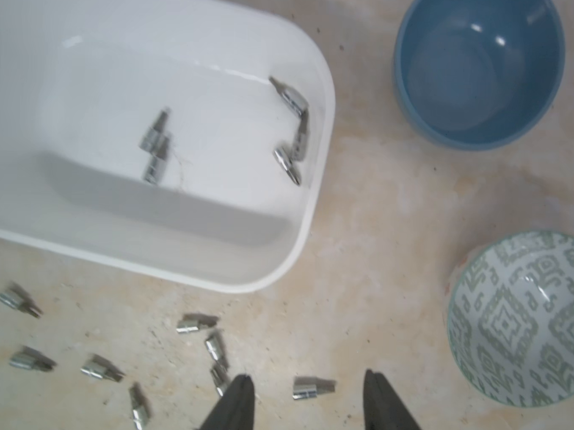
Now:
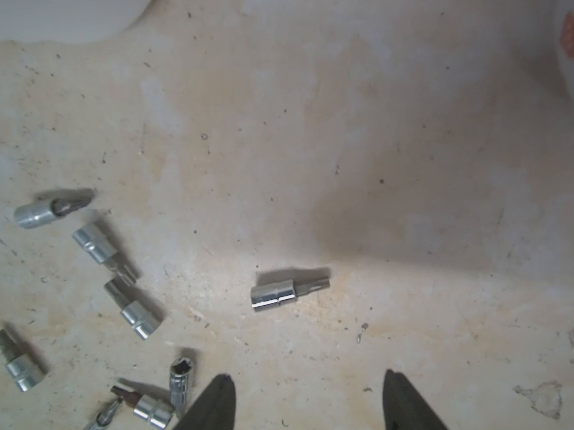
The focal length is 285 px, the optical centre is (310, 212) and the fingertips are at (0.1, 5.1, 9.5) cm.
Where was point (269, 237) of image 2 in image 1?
[306, 359]
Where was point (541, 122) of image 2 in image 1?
[443, 328]
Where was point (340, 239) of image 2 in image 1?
[343, 366]
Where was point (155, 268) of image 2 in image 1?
[239, 365]
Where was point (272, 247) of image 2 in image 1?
[307, 364]
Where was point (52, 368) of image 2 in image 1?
[153, 416]
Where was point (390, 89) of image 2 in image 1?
[378, 301]
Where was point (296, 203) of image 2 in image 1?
[324, 343]
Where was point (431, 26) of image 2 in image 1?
[399, 278]
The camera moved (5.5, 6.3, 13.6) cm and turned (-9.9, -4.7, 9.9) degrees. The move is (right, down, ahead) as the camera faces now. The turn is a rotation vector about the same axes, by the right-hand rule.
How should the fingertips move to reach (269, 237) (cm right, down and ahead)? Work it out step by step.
Match in image 1: (306, 359)
Lens distortion: small
Without the rotation = (306, 359) rotated by (9.9, 4.7, -9.9) degrees = (349, 299)
Shift in x = 349 - 269 = 80 px
Pixels from centre = 349 - 310 = 39 px
Depth = (focal length × move right - pixels from centre × move ahead) / shift = (285 × 5.5 - 39 × 13.6) / 80 = (1567.5 - 530.4) / 80 = 1037.1 / 80 = 13.0 cm
Right of the camera = (x - centre x) × depth / focal length = (269 - 310) × 13.0 / 285 = -1.9 cm
Down from the camera = (y - centre y) × depth / focal length = (237 - 212) × 13.0 / 285 = 1.1 cm
From the fingertips = (right, down, depth) - fingertips = (-1.9, 1.1, 13.0) - (0.1, 5.1, 9.5) = (-2.0, -4.0, 3.5) cm
Would closing now pinch that exact spot? no
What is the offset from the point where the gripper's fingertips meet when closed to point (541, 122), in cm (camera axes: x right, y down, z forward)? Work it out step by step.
Match in image 1: (443, 328)
Lens distortion: small, but non-square pixels can throw off triangulation
Depth by eye ≈ 11.6 cm
Right of the camera ≈ 9.4 cm
Down from the camera ≈ -3.4 cm
From the fingertips = (right, down, depth) - fingertips = (9.4, -3.4, 11.6) - (0.1, 5.1, 9.5) = (9.3, -8.5, 2.1) cm
Would closing now pinch that exact spot? no
